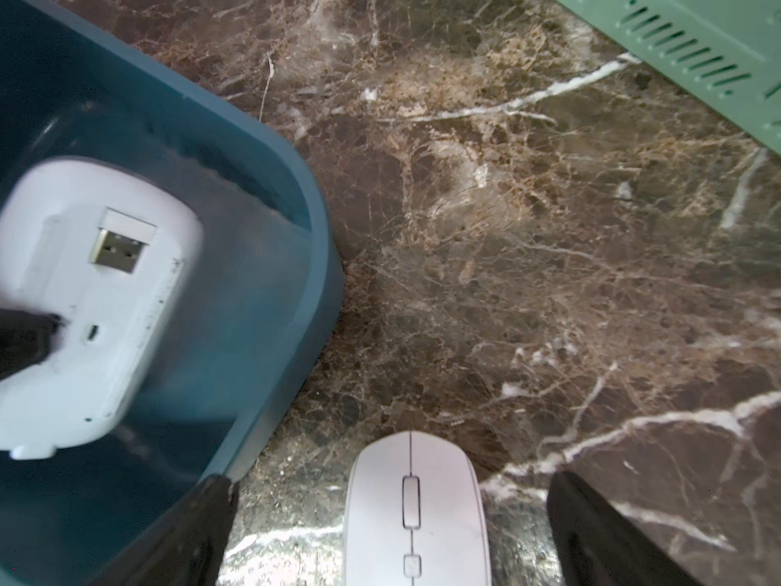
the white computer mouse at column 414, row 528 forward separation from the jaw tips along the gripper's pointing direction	0.018 m
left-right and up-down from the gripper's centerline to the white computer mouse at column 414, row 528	right: 0.010 m and down: 0.044 m
